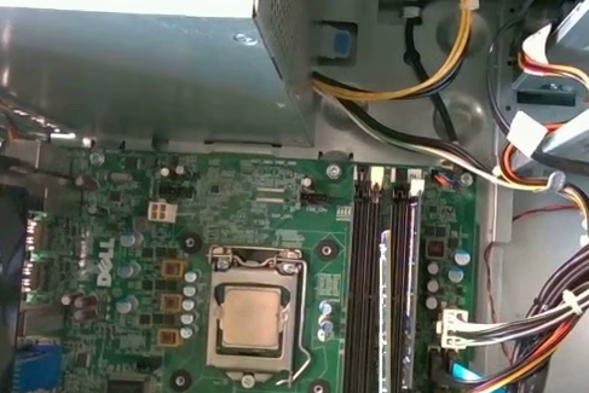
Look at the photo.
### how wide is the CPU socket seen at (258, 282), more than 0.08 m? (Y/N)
N

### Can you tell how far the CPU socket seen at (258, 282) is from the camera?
~0.258 m

